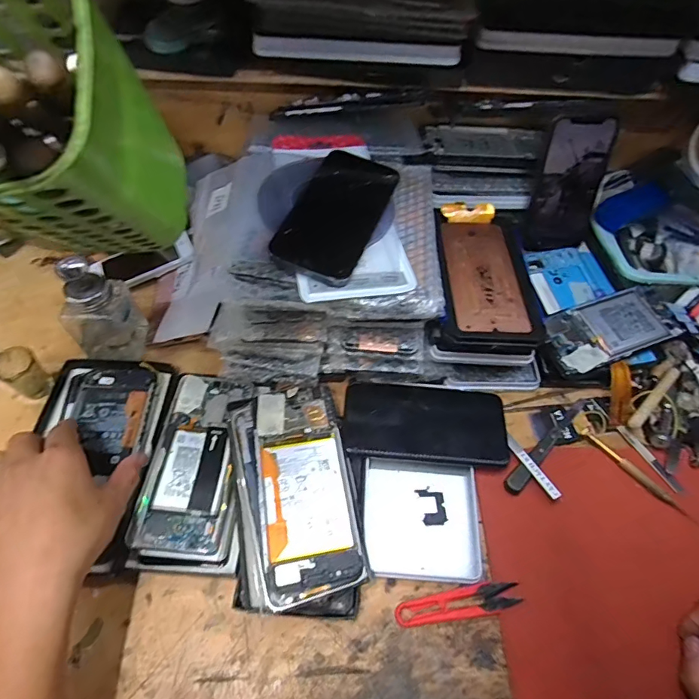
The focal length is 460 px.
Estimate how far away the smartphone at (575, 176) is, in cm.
51.1
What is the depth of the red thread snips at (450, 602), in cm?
37.2
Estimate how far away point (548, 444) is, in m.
0.444
